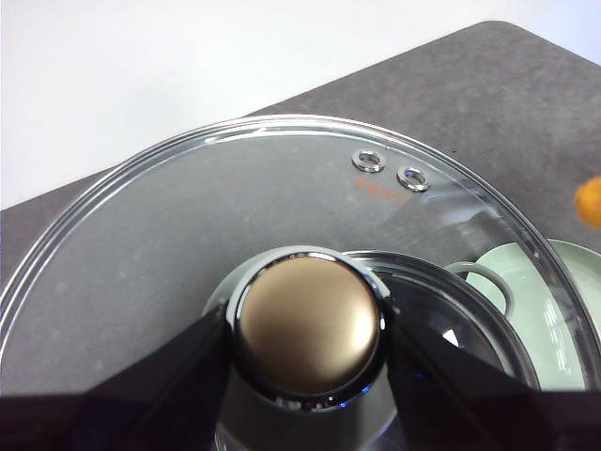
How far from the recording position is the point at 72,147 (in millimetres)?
648

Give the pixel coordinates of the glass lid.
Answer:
(189,226)

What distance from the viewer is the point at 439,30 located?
879 mm

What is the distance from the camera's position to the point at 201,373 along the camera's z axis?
97mm

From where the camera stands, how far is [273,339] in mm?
106

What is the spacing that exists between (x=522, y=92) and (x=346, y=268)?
2.587 ft

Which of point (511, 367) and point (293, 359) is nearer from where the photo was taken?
point (293, 359)

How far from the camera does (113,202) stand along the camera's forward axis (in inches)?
7.14

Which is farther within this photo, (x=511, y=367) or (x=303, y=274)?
(x=511, y=367)

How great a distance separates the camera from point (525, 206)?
1.972 feet

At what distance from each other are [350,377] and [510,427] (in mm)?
46

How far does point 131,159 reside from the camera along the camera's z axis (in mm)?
185

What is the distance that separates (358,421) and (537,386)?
0.135m

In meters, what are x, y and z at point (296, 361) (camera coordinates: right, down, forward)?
(-0.003, 0.033, 0.104)

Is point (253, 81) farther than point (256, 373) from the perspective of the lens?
Yes

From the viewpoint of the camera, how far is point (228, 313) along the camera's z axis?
11.7 cm

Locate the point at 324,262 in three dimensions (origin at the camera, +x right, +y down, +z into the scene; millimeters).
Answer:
(5, 10, 117)

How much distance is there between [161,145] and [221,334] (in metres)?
0.111
